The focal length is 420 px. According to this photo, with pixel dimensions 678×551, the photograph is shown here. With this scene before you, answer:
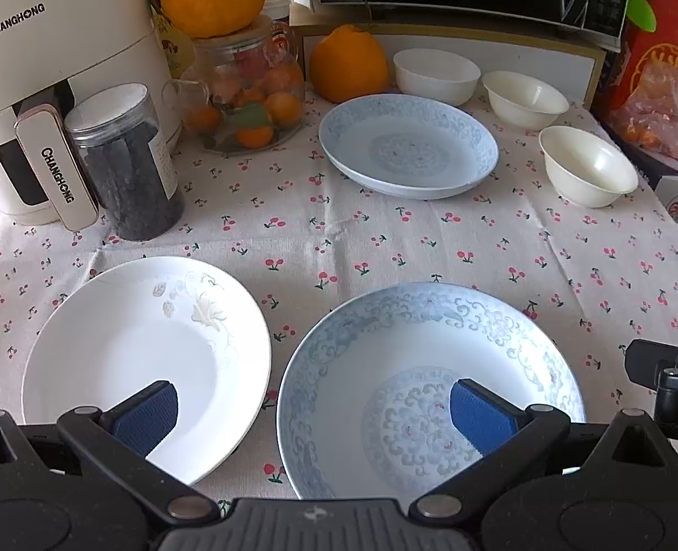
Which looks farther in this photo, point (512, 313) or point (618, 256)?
point (618, 256)

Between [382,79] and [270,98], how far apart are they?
5.59 inches

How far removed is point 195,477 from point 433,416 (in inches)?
5.30

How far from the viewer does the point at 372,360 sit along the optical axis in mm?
251

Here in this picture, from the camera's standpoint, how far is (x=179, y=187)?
34.2 cm

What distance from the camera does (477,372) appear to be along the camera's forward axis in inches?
9.71

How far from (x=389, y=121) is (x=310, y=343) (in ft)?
0.959

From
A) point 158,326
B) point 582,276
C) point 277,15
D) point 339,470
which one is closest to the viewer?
point 339,470

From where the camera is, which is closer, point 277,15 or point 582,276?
point 582,276

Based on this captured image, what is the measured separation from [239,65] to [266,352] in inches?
10.69

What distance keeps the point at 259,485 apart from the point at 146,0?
0.395 metres

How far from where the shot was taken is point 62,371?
0.231m

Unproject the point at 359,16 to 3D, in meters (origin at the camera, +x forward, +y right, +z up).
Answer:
(0.494, 0.032, 0.349)

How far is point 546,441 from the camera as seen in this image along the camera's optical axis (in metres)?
0.079

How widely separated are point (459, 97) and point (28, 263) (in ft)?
1.590

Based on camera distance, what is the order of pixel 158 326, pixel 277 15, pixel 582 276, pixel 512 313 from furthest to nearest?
1. pixel 277 15
2. pixel 582 276
3. pixel 158 326
4. pixel 512 313

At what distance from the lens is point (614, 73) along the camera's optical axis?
24.11 inches

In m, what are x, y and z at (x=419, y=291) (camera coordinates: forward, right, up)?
(0.261, 0.050, -0.010)

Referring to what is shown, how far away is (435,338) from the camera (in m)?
0.260

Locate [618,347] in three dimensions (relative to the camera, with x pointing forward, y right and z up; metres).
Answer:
(0.260, 0.207, -0.052)

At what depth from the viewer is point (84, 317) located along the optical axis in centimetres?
25.6

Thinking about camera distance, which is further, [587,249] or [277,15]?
[277,15]

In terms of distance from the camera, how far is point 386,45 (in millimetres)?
502
